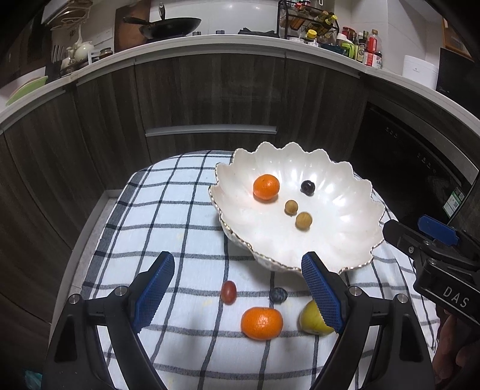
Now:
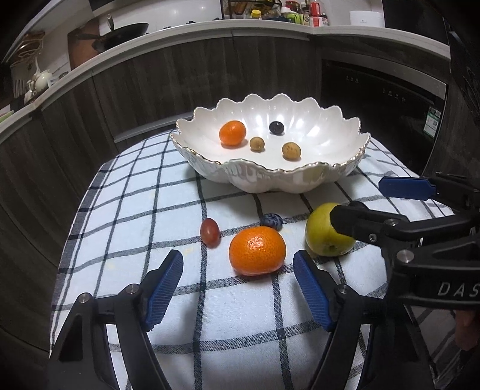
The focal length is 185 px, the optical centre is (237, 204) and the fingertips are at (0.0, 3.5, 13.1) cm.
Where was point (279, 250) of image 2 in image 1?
[276, 331]
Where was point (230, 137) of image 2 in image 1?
[263, 192]
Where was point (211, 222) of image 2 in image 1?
[231, 285]
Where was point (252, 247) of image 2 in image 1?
[258, 325]
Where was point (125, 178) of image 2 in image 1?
[155, 203]
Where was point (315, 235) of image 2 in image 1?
[305, 322]
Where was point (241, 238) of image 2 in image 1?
[252, 315]
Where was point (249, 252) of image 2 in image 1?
[256, 328]
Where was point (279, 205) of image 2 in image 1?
[289, 279]
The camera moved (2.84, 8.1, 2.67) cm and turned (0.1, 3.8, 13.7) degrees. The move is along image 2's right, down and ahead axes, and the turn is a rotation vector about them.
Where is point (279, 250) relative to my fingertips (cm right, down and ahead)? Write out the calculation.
In image 1: (276, 331)
Lens distortion: too large to triangulate
Depth ≈ 12.8 cm
Right of the camera ≈ 3.0 cm
Down from the camera ≈ 3.3 cm
From the fingertips = (right, down, depth) − fingertips = (3.0, 3.3, 12.8) − (0.0, 3.5, 13.1) = (3.0, -0.2, -0.3) cm
Is that point where the fingertips would close? maybe
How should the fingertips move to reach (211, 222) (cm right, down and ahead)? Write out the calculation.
In image 1: (231, 285)
Lens distortion: too large to triangulate
Depth ≈ 17.8 cm
Right of the camera = (x − centre x) × depth ÷ focal length = (211 − 237) × 17.8 ÷ 185 = -2.5 cm
Down from the camera = (y − centre y) × depth ÷ focal length = (222 − 204) × 17.8 ÷ 185 = 1.7 cm
From the fingertips = (right, down, depth) − fingertips = (-2.5, 1.7, 17.8) − (0.0, 3.5, 13.1) = (-2.5, -1.8, 4.7) cm
Is that point where the fingertips would close? no
